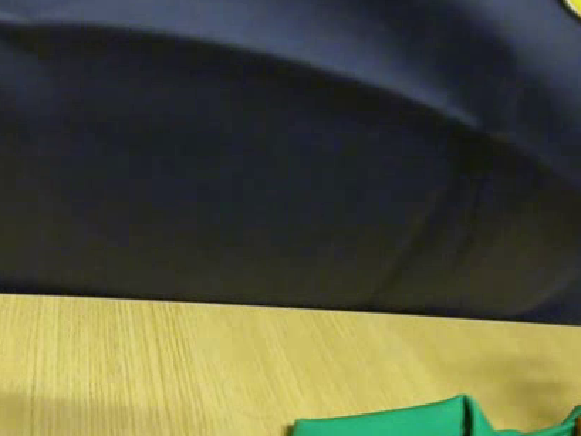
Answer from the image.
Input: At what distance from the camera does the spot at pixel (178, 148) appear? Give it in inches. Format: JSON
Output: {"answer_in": 8.6}
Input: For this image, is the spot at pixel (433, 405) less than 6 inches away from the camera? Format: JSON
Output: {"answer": false}
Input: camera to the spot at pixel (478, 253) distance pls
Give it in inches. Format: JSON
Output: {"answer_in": 13.6}
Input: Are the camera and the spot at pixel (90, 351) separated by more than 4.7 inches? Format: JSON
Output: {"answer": true}
